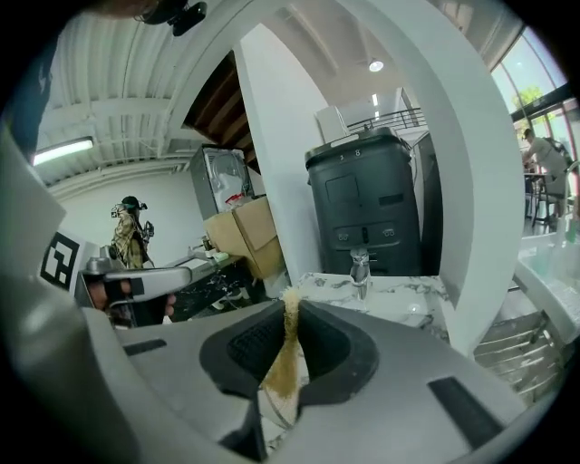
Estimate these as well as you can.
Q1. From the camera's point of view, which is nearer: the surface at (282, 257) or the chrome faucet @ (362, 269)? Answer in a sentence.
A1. Comparing how far the surface at (282, 257) and the chrome faucet @ (362, 269) are from the camera, the nearer is the chrome faucet @ (362, 269).

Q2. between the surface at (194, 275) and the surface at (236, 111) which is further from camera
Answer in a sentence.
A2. Ranking the surface at (194, 275) and the surface at (236, 111) by depth, the farther comes out as the surface at (236, 111).

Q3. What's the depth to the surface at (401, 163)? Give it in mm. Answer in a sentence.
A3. In this image, the depth of the surface at (401, 163) is roughly 489 millimetres.

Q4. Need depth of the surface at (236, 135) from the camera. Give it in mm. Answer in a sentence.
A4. The camera is separated from the surface at (236, 135) by 1780 millimetres.

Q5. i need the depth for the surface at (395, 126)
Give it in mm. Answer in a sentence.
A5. By my estimate, the surface at (395, 126) is 3279 millimetres from the camera.

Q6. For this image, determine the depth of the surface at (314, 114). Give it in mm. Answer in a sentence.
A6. Along the camera's viewing axis, the surface at (314, 114) is 1474 millimetres out.

